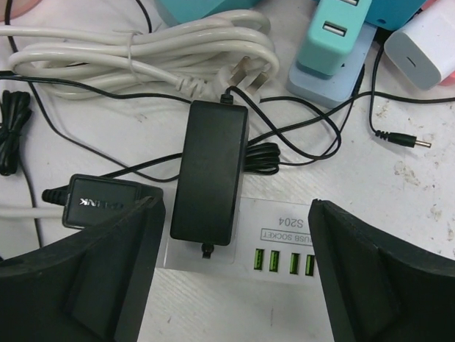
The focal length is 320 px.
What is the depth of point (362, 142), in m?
0.232
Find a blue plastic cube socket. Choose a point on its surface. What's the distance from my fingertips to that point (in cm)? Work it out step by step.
Where the fingertips would meet: pixel (235, 204), depth ~ 14.9 cm
Blue plastic cube socket: pixel (340, 14), depth ~ 16.6 cm
Forward = object depth - fingertip depth = 16.6 - 14.9 = 1.7 cm
Right of the fingertips ~ 5.5 cm
Down from the fingertips ~ -9.7 cm
Distance = sqrt(forward**2 + right**2 + down**2) = sqrt(1.7**2 + 5.5**2 + (-9.7)**2) = 11.3 cm
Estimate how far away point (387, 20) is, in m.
0.194
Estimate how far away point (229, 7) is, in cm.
22.2
